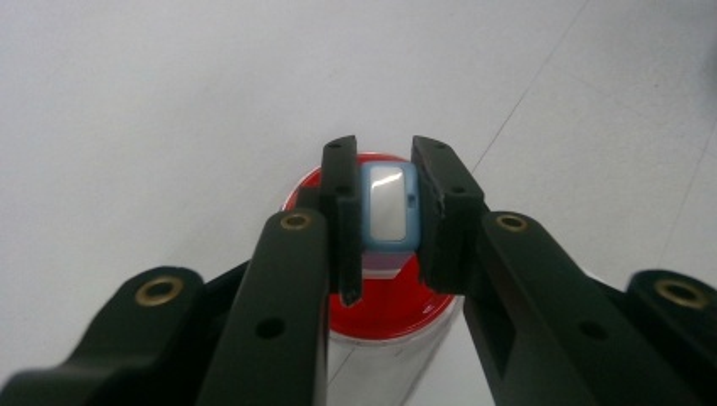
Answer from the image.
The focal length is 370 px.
[INFO] viewer distance to the point at [675, 303]: 6.0 centimeters.
[INFO] the point at [158, 244] depth (from camera): 15.1 centimeters.
[INFO] camera distance difference the point at [185, 109] vs the point at [278, 242]: 10.1 centimeters.
